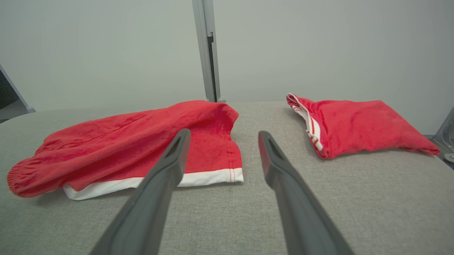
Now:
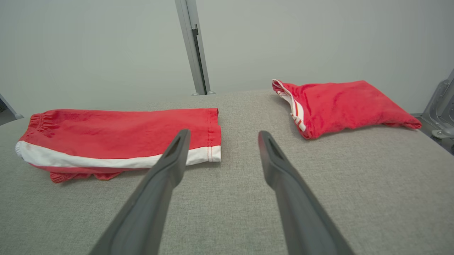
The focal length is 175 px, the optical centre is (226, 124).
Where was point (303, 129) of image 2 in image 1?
[320, 149]
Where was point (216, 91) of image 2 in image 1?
[227, 99]
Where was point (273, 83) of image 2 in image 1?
[289, 97]
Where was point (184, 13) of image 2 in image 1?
[201, 21]
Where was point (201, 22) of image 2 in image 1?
[216, 30]
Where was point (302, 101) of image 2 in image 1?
[318, 118]
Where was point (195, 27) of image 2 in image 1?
[210, 35]
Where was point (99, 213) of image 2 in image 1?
[109, 220]
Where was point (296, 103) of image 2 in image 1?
[312, 120]
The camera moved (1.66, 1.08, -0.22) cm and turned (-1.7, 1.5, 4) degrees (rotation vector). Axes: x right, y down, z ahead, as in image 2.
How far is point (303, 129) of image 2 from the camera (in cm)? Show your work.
In image 1: (320, 149)
Lens distortion: small
With the camera's turn undone = (320, 149) rotated by (1.7, -1.5, -4) degrees = (315, 137)
Shift in x = 315 - 303 = 12 px
Pixels from centre = 315 - 226 = 89 px
Depth = (focal length · move right - pixels from centre · move ahead) / shift = (175 · 1.66 - 89 · (-0.22)) / 12 = (290.5 - (-19.58)) / 12 = 310.08 / 12 = 25.8 cm
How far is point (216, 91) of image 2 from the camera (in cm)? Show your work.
In image 1: (227, 99)
Lens distortion: small
With the camera's turn undone = (227, 99) rotated by (1.7, -1.5, -4) degrees = (220, 94)
Shift in x = 220 - 216 = 4 px, too small to triangulate
Estimated depth ≈ 75.1 cm
